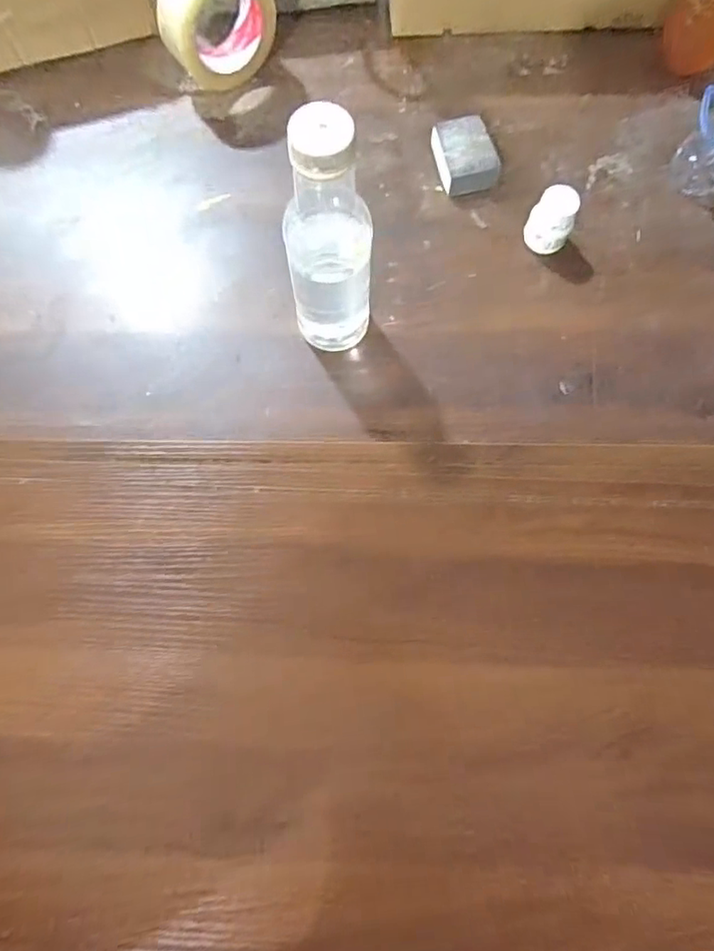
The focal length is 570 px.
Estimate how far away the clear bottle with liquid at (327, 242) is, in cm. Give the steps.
Endpoints: (327, 102), (327, 352)
Real size ~ 18.5 cm
Apparent size = 352 - 102 = 250 px
Depth = focal length * real size / apparent size = 570 * 18.5 / 250 = 42.2 cm
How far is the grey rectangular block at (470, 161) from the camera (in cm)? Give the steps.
Endpoints: (455, 118), (476, 193)
Real size ~ 7.7 cm
Apparent size = sqrt((476 - 455)**2 + (193 - 118)**2) = 78 px
Depth = focal length * real size / apparent size = 570 * 7.7 / 78 = 56.3 cm
